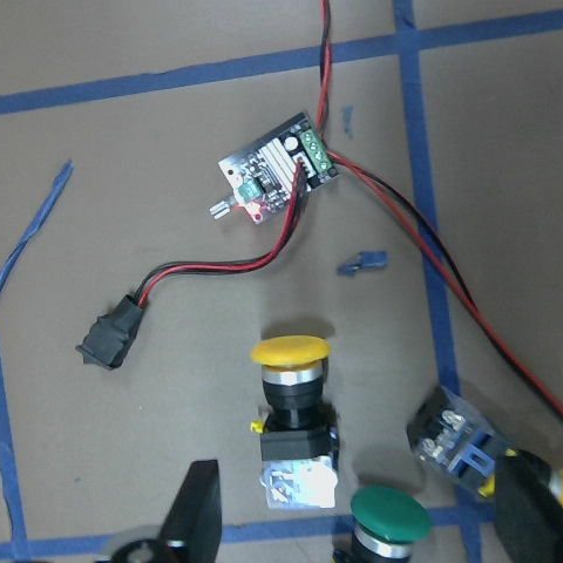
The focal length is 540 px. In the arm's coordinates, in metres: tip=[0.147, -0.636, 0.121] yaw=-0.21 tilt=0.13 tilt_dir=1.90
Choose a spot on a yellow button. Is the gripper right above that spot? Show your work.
Yellow button: at (283, 351)
Going straight down, the gripper lands at: (353, 393)
Error right in the picture ≈ -0.032 m
Error up in the picture ≈ 0.026 m
Picture right, in the arm's axes = (cos(yaw), sin(yaw)) = (cos(-0.21), sin(-0.21)) = (0.978, -0.208)
Picture up, in the arm's axes = (-sin(yaw), cos(yaw)) = (0.208, 0.978)
Move = error right × picture right + error up × picture up = -0.032 × (0.978, -0.208) + 0.026 × (0.208, 0.978) = (-0.026, 0.032) m
New position = tip + move = (0.147, -0.636) + (-0.026, 0.032) = (0.121, -0.604) m
Distance to move = √((-0.026)² + 0.032²) = 0.041 m
Lined up (within 0.02 m)? 0.041 ≥ 0.02, so no
